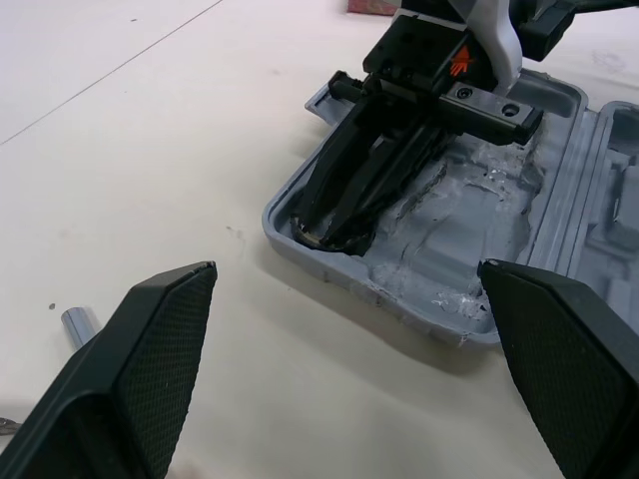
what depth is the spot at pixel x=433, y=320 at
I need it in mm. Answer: 160 mm
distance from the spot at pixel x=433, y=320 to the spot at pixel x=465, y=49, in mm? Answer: 114 mm
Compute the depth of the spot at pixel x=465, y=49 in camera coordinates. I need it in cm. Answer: 16.2 cm
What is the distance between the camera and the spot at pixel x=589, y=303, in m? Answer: 0.068 m
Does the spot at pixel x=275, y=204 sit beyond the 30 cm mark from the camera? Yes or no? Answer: no
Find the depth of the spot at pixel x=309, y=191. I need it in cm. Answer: 18.9 cm
